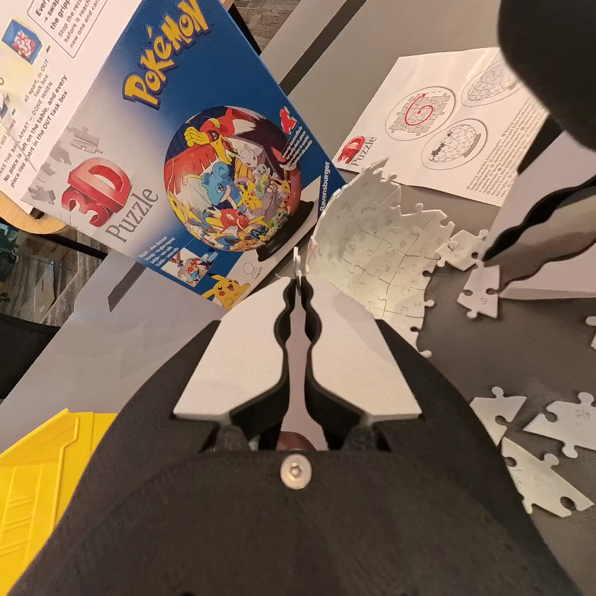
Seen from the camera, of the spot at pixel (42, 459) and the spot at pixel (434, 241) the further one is the spot at pixel (42, 459).
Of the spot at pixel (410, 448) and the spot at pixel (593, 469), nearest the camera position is the spot at pixel (410, 448).
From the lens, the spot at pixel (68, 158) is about 17.6 centimetres away.
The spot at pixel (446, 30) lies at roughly 27.0 centimetres from the camera.
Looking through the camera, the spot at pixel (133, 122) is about 17.8 centimetres away.
